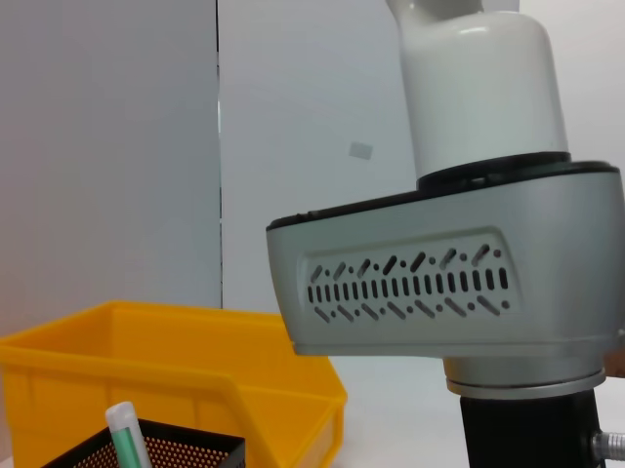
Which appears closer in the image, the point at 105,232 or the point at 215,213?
the point at 105,232

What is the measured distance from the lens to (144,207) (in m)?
0.68

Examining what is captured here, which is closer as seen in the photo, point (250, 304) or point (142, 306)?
point (142, 306)

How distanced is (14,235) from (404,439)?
38.0cm

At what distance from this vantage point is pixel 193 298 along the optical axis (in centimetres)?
79.4

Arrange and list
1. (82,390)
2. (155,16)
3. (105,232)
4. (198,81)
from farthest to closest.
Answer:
(198,81)
(155,16)
(105,232)
(82,390)

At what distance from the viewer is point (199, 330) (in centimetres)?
49.9

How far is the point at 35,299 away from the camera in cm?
52.2

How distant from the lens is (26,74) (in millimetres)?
509

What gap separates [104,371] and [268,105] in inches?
21.43

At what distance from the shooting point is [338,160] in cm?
83.2

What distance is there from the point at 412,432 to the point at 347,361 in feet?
0.66

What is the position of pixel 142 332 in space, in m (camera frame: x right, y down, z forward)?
(-0.141, 0.083, 0.515)

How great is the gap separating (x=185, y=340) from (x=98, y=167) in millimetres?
213

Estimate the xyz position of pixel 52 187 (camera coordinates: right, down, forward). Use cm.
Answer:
(-22.7, -4.4, 53.8)

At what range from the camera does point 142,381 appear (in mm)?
370

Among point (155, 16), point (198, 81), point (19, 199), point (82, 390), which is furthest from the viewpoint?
point (198, 81)

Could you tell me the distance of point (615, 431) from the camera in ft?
1.83

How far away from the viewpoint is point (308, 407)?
47.1cm

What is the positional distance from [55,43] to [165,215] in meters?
0.24

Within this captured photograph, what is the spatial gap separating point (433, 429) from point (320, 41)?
1.739 feet

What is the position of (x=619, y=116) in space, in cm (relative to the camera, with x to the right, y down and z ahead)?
(39.4, -15.2, 75.5)

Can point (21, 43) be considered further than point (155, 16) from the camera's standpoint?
No
